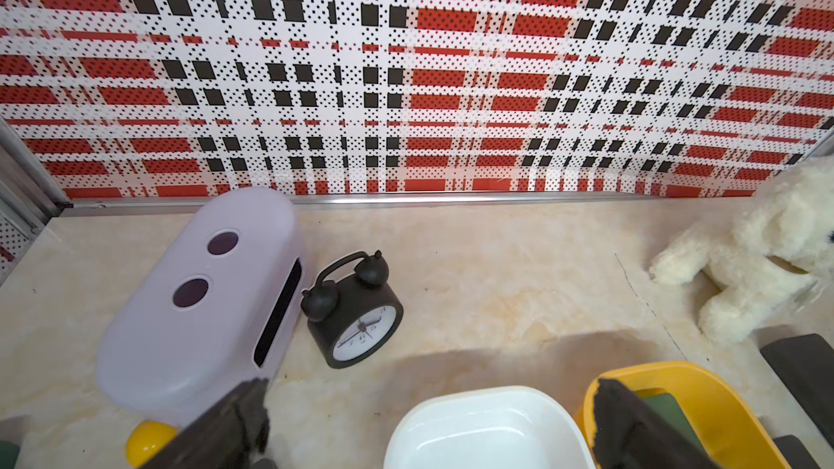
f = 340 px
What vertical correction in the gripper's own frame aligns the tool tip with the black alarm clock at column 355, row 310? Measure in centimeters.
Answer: Down by 13.2cm.
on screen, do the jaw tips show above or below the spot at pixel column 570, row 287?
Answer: Below.
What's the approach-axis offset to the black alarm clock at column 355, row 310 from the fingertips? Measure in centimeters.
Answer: Approximately 17.4cm.
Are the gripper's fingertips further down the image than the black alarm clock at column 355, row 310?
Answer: Yes.
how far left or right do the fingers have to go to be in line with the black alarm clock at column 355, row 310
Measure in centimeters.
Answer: Left by 6.4cm.
